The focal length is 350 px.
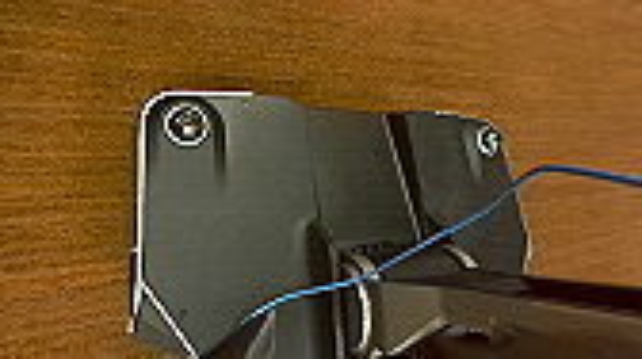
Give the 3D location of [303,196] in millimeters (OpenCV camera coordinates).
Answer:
(-24, 24, 489)

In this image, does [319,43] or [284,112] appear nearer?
[284,112]

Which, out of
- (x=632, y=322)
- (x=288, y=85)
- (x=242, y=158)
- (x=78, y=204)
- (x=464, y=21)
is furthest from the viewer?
(x=464, y=21)

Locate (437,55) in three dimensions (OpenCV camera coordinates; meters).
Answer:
(0.329, -0.352, 0.979)

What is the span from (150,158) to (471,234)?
1.686 ft

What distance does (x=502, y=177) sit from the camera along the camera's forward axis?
66.5 cm

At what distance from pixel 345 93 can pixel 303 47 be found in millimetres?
199

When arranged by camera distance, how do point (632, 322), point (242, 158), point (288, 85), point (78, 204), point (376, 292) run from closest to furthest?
point (632, 322) < point (376, 292) < point (242, 158) < point (78, 204) < point (288, 85)

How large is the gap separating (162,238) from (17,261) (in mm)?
381

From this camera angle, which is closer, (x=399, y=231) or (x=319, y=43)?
(x=399, y=231)

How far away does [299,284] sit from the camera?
17.58 inches

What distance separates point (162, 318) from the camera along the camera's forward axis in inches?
15.50

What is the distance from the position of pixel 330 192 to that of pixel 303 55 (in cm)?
44.8

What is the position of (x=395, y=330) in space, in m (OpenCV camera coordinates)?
(0.079, 0.160, 0.367)

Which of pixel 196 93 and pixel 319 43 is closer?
pixel 196 93

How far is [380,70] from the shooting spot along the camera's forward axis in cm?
91.3

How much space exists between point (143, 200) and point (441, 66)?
862 mm

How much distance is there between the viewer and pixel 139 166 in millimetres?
432

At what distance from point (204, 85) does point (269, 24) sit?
0.230 metres

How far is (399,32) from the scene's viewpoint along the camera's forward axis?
3.110 feet

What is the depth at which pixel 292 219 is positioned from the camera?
1.551ft

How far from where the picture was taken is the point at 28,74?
64.7 centimetres

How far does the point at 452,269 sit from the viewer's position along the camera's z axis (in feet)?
1.422
